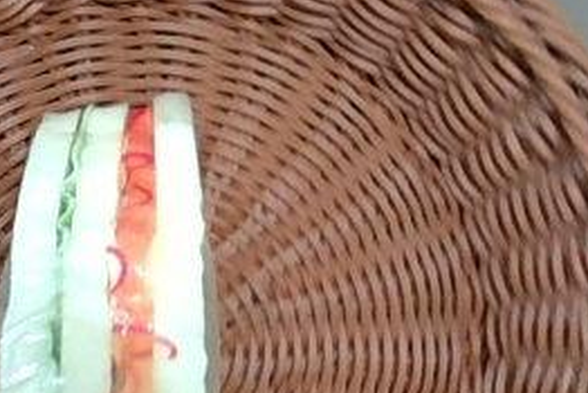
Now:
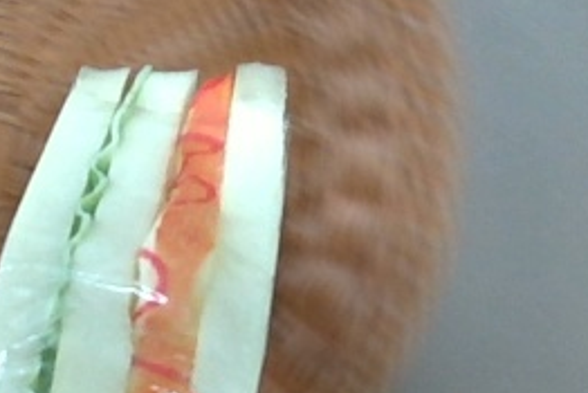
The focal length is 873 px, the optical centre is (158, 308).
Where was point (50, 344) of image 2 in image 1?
moved
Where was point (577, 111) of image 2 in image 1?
out of view
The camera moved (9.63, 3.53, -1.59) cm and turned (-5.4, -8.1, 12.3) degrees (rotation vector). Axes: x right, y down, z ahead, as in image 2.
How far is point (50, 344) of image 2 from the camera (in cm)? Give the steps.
Same point in image 1: it moved, so can't triangulate
Depth ~ 14.0 cm
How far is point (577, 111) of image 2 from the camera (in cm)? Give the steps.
Same point in image 1: out of view, so can't triangulate
Depth ~ 29.2 cm
